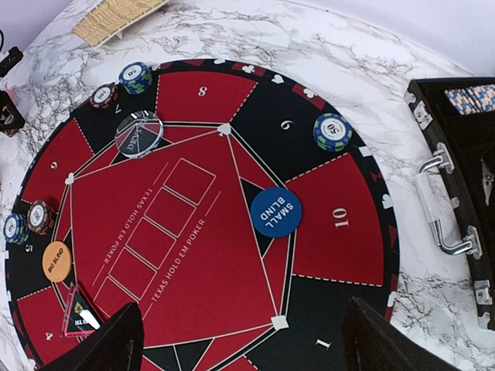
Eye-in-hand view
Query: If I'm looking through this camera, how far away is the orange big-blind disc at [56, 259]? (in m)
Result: 0.250 m
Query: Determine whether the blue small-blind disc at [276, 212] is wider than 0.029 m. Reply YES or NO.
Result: YES
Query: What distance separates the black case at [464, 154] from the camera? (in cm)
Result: 22.9 cm
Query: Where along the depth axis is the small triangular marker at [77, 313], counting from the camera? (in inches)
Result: 8.8 in
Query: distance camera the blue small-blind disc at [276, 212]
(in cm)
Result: 24.6 cm
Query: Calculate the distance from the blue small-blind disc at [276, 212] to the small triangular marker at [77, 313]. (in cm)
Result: 23.6 cm
